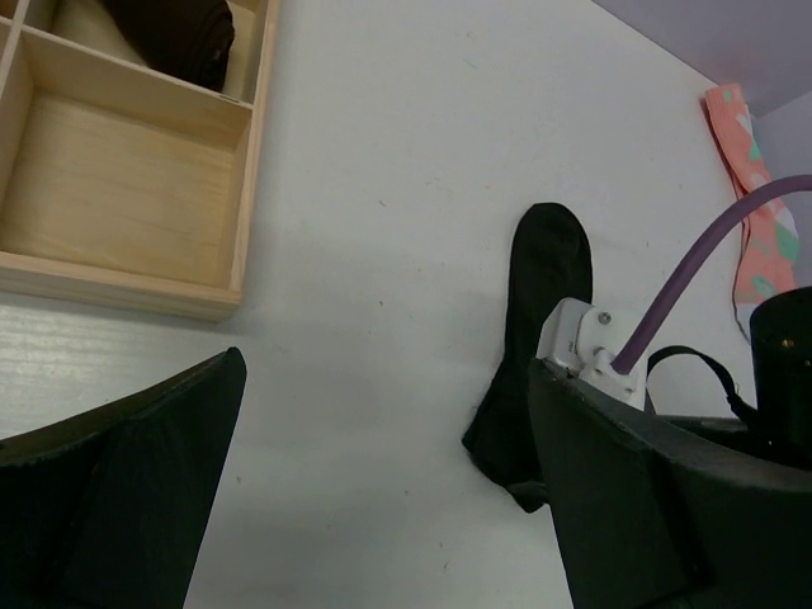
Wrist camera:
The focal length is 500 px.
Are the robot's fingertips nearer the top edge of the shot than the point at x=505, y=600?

Yes.

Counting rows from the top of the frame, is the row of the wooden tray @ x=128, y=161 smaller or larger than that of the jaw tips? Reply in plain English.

The row number is smaller for the wooden tray @ x=128, y=161.

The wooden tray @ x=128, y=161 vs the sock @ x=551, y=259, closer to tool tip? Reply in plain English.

Looks like the wooden tray.

